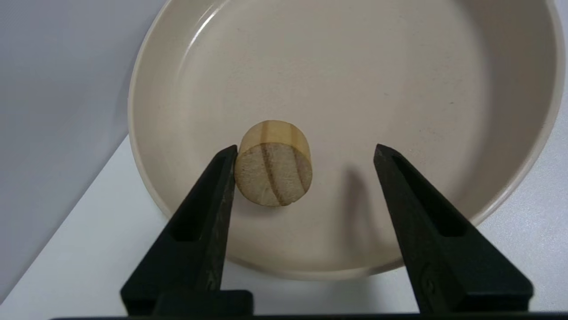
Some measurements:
How far from the spot at (460, 273) is the spot at (131, 269)?
[A] 255 mm [B] 174 mm
B
How far from the spot at (341, 130) is the spot at (488, 195)?
[A] 50 mm [B] 73 mm
B
How far from the spot at (128, 220) is the spot at (262, 263)?
[A] 193 mm [B] 102 mm [C] 364 mm
B
Are the camera and the spot at (460, 273) separated by more than 170 mm?
[A] Yes [B] No
B
The spot at (104, 104) or the spot at (488, 195), which one's closer?
[A] the spot at (488, 195) [B] the spot at (104, 104)
A
From where this photo was taken, how far away is the spot at (341, 130)?
[A] 159 mm [B] 26 mm [C] 87 mm [D] 47 mm
A
Let me know the depth of the spot at (131, 269).
[A] 172 mm [B] 36 mm [C] 79 mm
A
